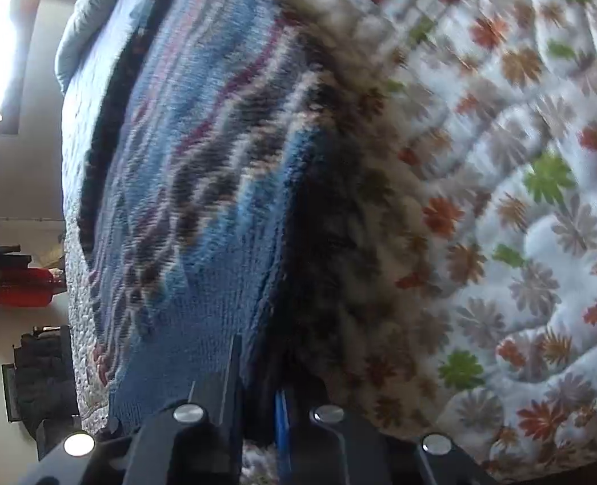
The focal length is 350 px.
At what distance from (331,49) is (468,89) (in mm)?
60

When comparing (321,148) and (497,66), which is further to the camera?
(321,148)

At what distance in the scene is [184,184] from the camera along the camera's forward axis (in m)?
0.193

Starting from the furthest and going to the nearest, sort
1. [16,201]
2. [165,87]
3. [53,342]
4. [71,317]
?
1. [16,201]
2. [53,342]
3. [71,317]
4. [165,87]

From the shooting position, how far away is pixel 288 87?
0.127 metres

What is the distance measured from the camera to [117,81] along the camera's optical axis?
12.01 inches

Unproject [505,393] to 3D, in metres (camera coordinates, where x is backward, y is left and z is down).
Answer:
(-0.079, -0.059, 0.040)

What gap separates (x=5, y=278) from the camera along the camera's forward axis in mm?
1702

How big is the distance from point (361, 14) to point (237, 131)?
76mm

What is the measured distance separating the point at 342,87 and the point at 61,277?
2607 millimetres

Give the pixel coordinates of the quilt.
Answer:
[570,231]

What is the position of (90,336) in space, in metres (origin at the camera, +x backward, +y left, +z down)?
(-0.543, 0.378, 0.171)

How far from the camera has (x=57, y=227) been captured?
249.0 cm

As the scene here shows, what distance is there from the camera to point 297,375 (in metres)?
0.096

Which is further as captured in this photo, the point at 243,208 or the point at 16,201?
the point at 16,201

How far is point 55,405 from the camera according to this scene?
4.469ft

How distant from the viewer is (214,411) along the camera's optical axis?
0.076m

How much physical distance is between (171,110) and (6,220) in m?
2.984
